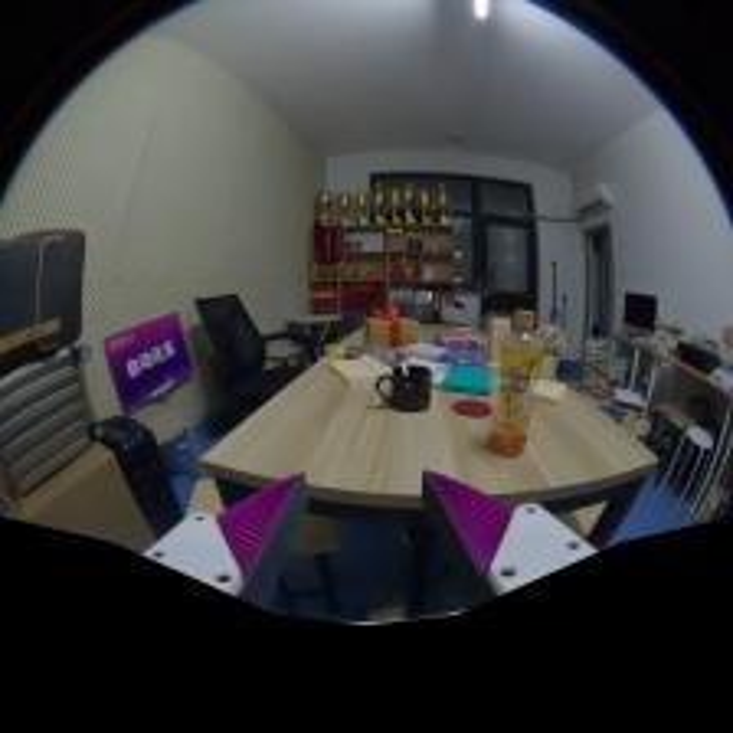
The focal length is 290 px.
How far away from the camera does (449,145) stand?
283.5 centimetres

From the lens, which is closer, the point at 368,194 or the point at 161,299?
the point at 161,299

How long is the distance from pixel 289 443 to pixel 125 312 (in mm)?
1388

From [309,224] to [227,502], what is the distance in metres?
3.586

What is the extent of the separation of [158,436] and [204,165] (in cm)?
178.3

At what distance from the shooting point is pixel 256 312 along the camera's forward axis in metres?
2.486

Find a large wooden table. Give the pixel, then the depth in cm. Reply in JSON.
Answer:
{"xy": [328, 443], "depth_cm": 45.4}

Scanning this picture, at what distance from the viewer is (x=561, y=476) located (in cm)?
32.0

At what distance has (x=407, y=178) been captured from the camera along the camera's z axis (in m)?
3.309

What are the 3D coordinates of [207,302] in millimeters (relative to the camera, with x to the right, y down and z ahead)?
(-945, -373, 1488)

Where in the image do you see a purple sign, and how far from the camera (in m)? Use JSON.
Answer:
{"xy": [148, 361], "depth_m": 1.236}

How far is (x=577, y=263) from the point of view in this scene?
121.44 inches

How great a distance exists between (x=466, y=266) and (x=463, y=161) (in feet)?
5.149

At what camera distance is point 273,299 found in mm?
2756

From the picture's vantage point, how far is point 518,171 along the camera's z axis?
9.503ft

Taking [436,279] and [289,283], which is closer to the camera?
[289,283]

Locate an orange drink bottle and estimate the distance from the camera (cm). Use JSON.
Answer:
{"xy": [508, 427], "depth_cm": 39.1}

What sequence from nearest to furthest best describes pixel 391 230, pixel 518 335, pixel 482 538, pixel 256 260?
pixel 482 538 → pixel 518 335 → pixel 256 260 → pixel 391 230

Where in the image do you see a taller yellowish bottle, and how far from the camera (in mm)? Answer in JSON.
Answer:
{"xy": [515, 355], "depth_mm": 368}

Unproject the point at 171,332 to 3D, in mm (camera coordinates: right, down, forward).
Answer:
(-1182, -202, 1434)

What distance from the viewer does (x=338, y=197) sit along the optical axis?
333.0 centimetres
